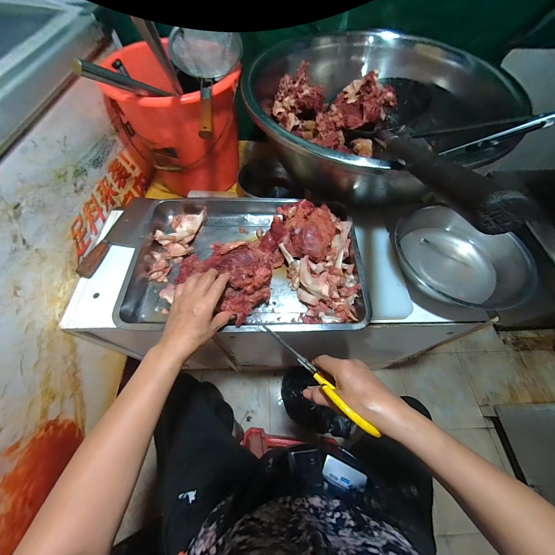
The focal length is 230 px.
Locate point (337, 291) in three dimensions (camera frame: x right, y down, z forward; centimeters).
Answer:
(12.7, 3.0, 49.4)

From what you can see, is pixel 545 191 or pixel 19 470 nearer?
pixel 19 470

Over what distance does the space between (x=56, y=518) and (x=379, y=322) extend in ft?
1.786

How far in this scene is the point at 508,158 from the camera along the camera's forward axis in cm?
145.5

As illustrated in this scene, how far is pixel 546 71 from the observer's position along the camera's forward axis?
3.286 ft

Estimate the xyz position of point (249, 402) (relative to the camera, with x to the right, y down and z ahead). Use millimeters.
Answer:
(-122, 551, 1029)

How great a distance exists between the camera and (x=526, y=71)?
101.3cm

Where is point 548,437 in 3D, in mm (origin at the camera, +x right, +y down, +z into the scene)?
(954, 564, 823)

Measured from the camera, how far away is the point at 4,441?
16.09 inches

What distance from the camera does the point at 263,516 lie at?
0.967 ft

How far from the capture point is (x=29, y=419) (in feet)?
1.480

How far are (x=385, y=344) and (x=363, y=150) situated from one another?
0.811 m

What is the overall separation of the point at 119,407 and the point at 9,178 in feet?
1.551

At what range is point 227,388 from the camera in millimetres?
1043

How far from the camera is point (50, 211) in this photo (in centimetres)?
50.3

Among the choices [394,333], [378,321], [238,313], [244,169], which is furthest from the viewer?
[394,333]

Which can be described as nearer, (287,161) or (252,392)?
(287,161)

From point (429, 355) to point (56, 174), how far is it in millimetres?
1502

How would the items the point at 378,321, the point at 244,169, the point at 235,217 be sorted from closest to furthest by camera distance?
the point at 378,321 < the point at 235,217 < the point at 244,169

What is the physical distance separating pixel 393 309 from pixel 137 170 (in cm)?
93.8

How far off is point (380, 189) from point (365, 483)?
0.612 metres

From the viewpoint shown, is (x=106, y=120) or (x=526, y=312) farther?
(x=526, y=312)

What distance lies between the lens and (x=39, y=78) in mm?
491
